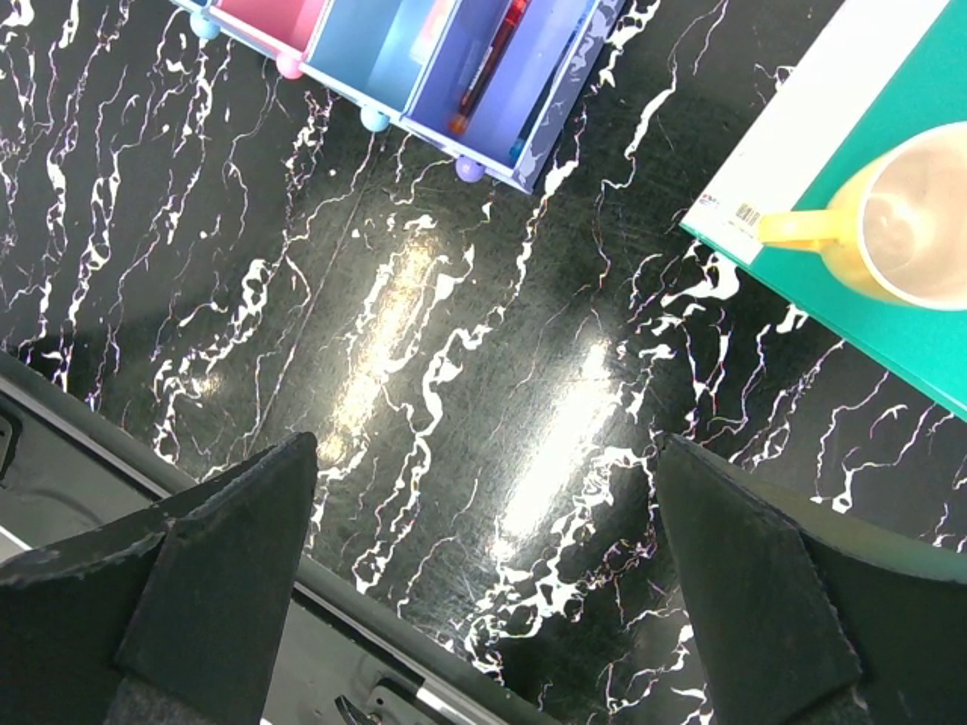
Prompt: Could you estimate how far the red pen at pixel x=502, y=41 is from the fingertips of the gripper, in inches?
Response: 13.1

